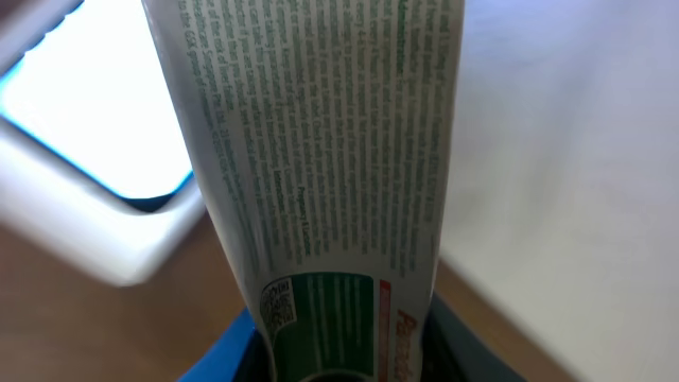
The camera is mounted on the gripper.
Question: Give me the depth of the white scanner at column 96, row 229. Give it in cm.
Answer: Maybe 12.0 centimetres.

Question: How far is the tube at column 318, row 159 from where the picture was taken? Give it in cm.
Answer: 5.9 centimetres, roughly.

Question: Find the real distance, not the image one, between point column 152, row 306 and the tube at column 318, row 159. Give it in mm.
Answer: Around 167 millimetres, point to point.

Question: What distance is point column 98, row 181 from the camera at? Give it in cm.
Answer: 12.1 centimetres.

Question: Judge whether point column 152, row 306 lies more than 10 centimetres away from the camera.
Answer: Yep.

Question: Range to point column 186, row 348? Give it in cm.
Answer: Estimated at 18.3 centimetres.

